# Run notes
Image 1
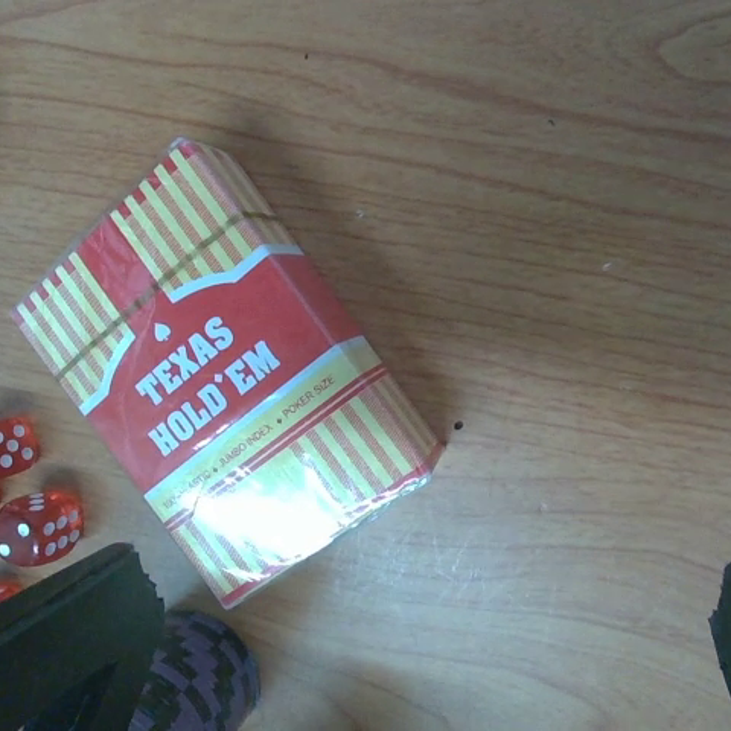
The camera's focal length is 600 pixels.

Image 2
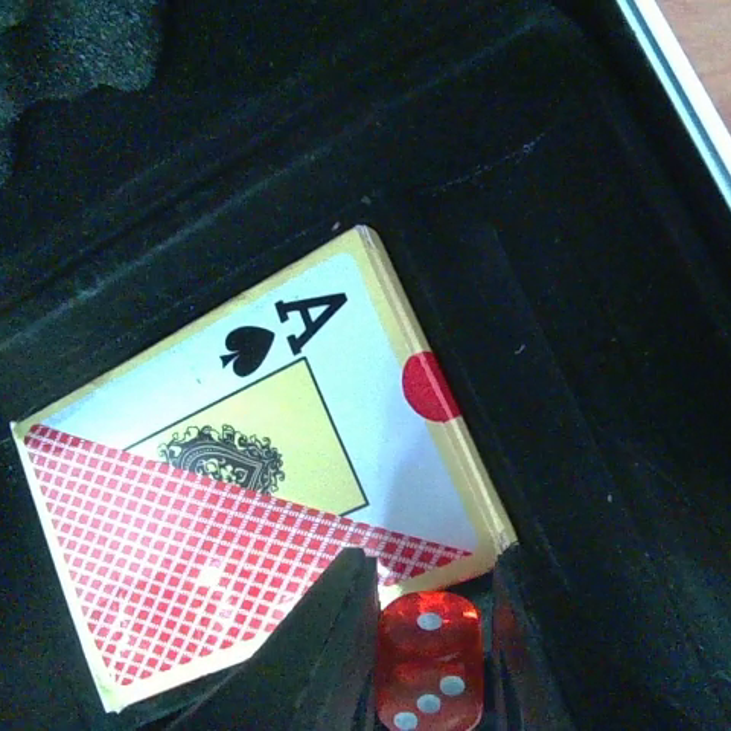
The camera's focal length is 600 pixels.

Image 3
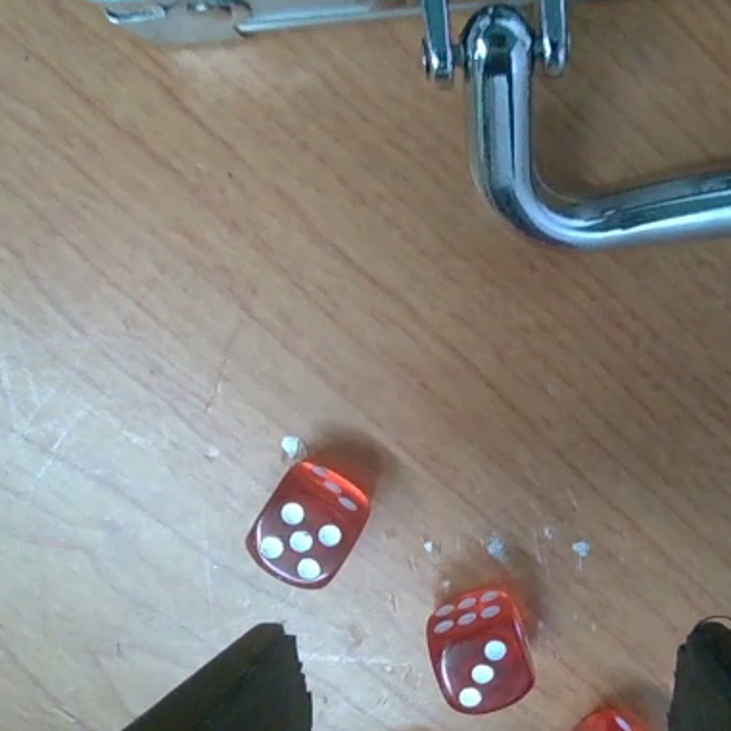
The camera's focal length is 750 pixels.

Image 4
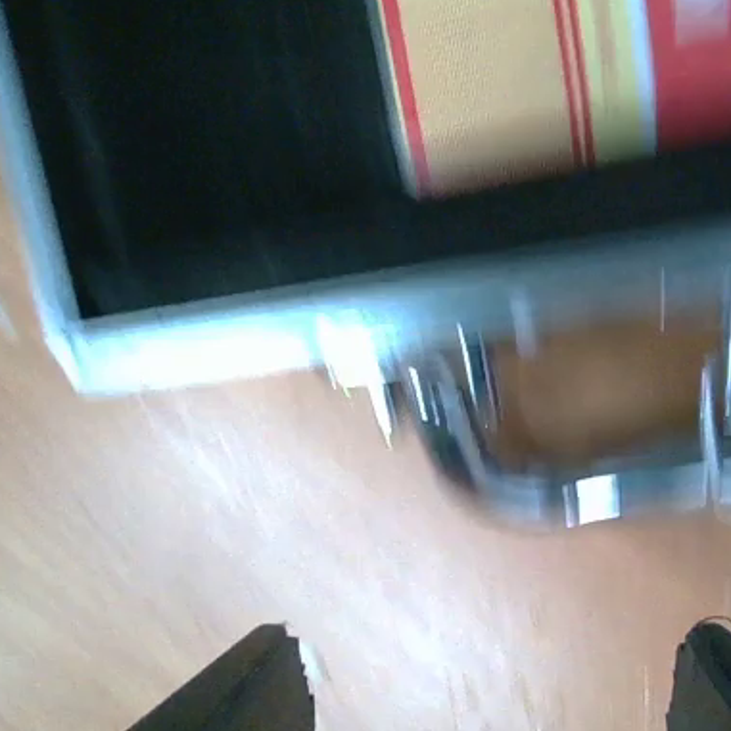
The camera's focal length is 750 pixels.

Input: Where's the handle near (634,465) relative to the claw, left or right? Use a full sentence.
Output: Horizontally, the handle near (634,465) is offset from the gripper to the right.
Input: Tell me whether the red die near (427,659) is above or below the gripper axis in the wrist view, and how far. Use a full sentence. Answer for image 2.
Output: On the wrist cam picture, the red die near (427,659) is away from where the fingers aim, vertically, by 3 mm down.
